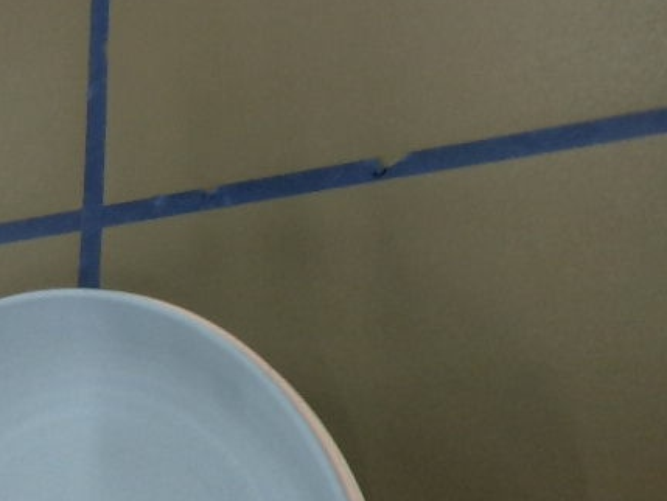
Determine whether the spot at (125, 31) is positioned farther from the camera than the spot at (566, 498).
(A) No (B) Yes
B

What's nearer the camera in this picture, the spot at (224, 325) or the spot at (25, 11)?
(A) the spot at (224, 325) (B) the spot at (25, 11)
A

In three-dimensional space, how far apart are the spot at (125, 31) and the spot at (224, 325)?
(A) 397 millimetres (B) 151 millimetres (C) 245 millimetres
B

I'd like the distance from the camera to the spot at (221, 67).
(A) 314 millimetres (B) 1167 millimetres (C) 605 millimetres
A

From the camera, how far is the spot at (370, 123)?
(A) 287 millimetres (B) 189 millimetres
A

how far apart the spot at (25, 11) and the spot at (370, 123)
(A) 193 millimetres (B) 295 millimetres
A

